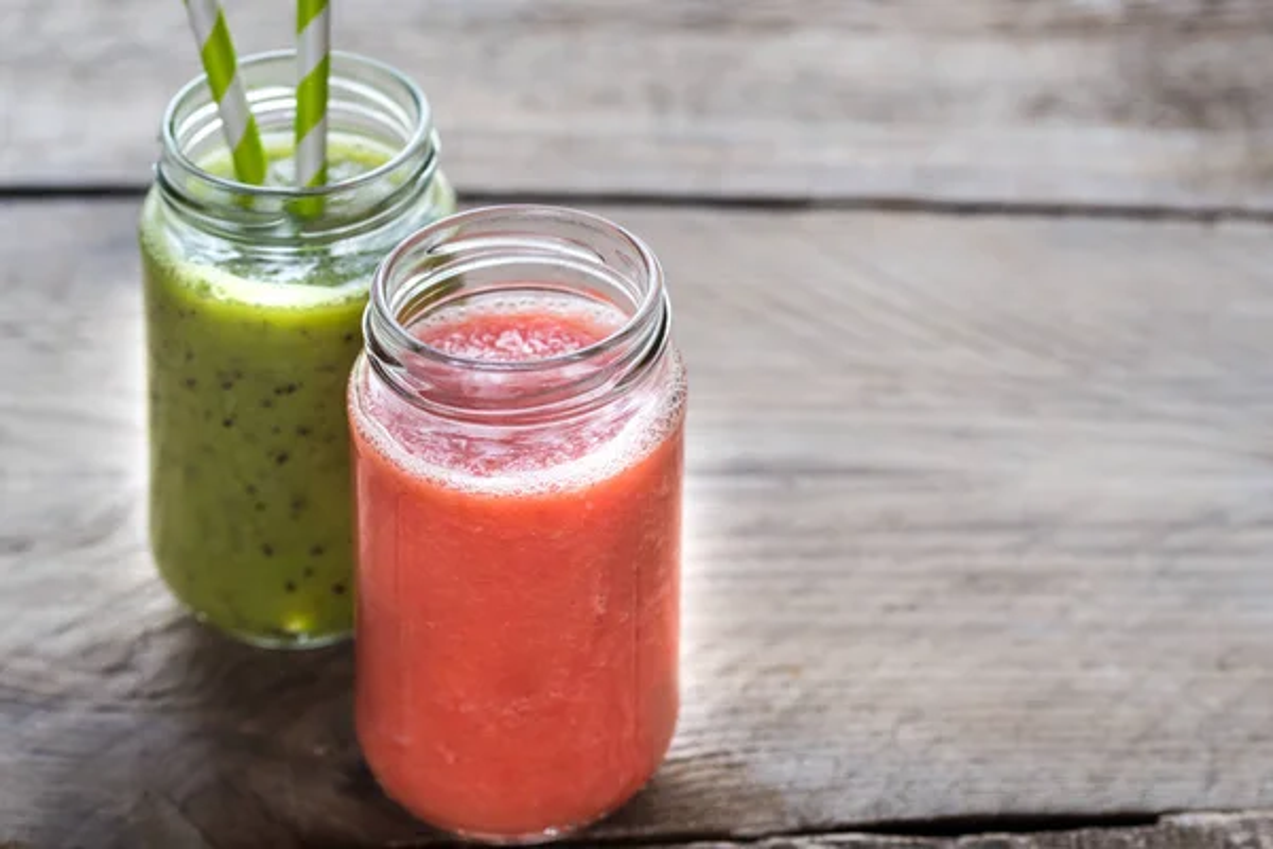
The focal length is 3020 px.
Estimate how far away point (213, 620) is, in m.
0.765
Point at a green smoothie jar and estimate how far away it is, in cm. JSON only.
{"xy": [272, 340], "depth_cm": 70.2}
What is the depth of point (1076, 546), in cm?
80.3
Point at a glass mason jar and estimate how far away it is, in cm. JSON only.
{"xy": [516, 518], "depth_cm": 66.3}
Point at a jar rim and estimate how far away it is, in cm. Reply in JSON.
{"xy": [529, 366], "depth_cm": 64.5}
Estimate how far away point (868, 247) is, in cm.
90.0
